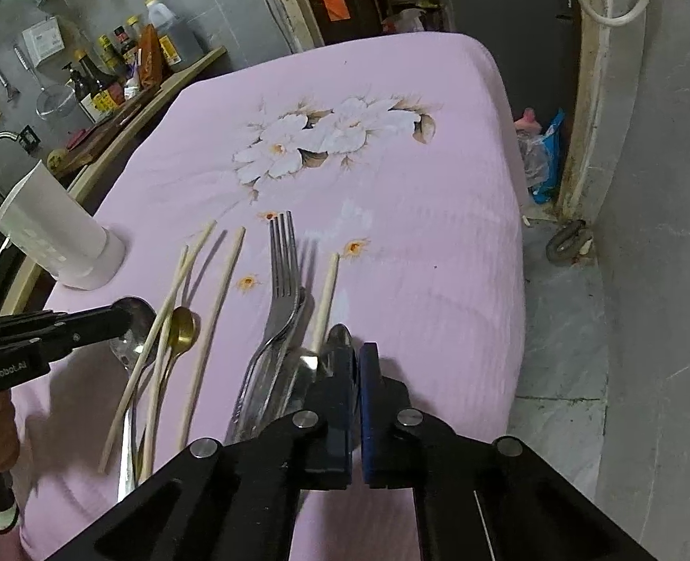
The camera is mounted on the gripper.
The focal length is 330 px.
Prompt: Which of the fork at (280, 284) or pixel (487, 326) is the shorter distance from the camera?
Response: pixel (487, 326)

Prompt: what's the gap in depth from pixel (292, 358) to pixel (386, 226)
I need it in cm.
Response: approximately 3.2 cm

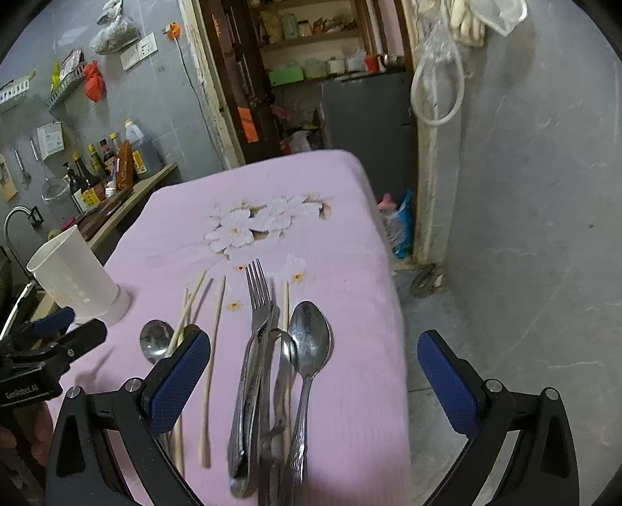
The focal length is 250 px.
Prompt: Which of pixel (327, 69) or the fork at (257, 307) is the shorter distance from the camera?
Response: the fork at (257, 307)

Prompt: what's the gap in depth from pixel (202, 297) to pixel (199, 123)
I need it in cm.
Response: approximately 48.9 cm

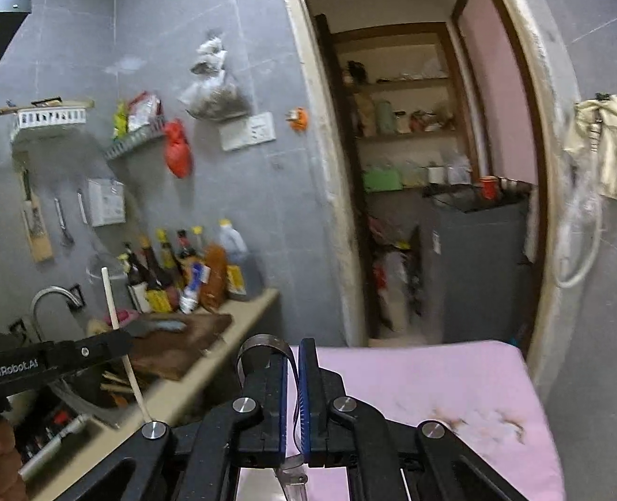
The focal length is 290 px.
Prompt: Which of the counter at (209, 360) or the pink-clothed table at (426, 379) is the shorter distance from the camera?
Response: the pink-clothed table

